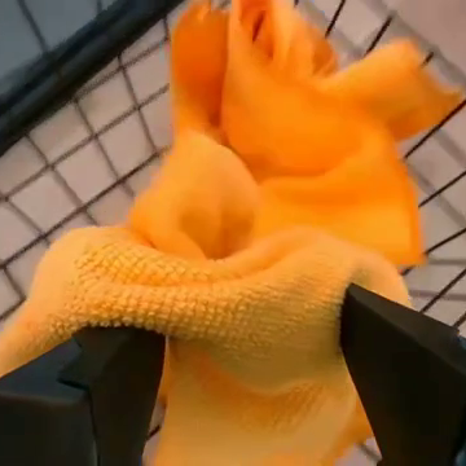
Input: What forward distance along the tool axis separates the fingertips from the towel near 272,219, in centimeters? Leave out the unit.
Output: 10.6
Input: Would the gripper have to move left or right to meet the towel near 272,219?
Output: right
